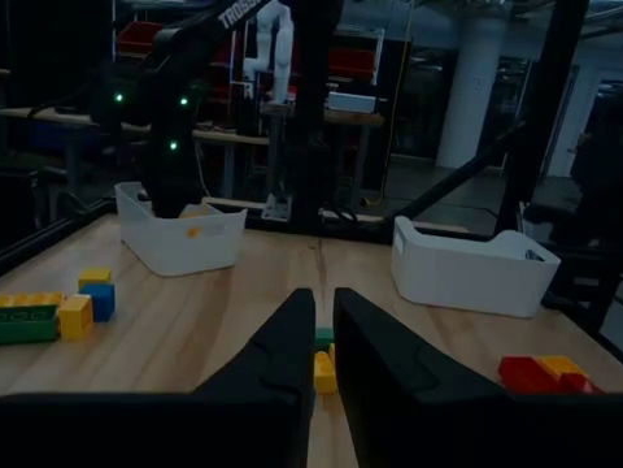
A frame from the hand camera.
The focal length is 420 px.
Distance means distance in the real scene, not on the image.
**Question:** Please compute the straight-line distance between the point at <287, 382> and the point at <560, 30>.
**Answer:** 78.0 cm

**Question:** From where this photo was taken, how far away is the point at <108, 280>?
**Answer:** 45.2 cm

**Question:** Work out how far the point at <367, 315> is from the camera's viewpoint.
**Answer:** 8.9 cm

